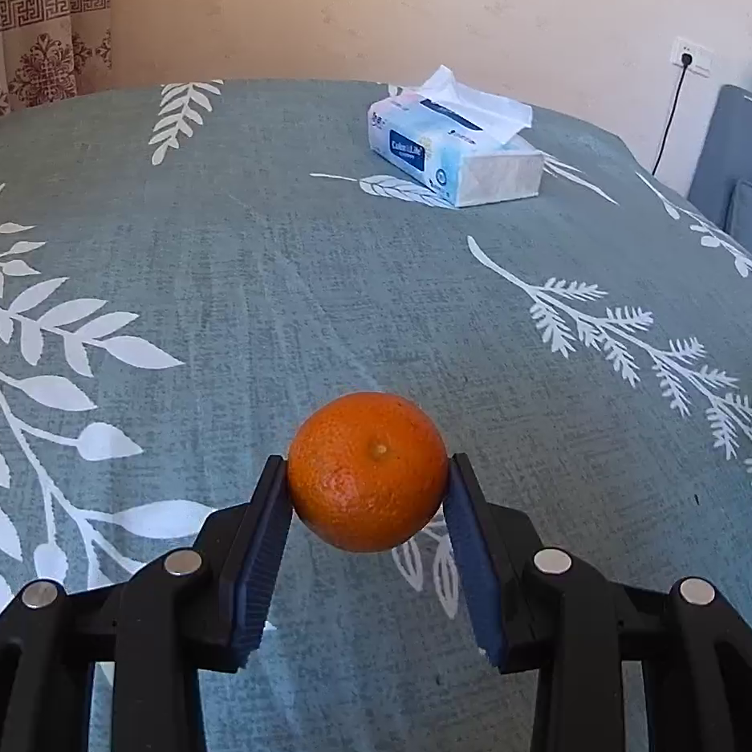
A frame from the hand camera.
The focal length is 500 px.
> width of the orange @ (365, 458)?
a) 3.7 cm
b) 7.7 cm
a) 3.7 cm
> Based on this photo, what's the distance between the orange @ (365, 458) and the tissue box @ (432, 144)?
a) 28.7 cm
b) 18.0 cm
a) 28.7 cm
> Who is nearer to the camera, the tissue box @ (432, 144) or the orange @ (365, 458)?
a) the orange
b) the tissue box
a) the orange
